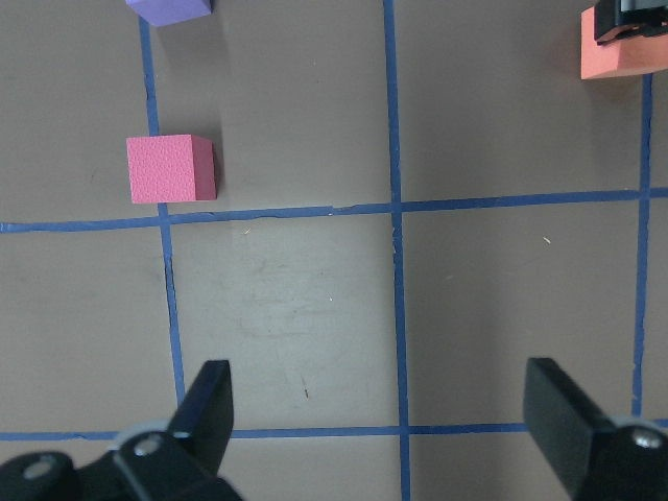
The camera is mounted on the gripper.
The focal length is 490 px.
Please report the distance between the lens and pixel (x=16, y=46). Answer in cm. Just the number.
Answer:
49.1
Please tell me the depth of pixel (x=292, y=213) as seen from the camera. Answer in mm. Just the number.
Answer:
497
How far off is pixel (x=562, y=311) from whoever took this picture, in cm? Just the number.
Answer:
49.3
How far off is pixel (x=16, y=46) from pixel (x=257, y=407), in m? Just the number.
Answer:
0.448
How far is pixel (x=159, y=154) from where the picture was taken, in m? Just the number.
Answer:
0.440
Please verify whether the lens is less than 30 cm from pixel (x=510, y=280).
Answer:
nope
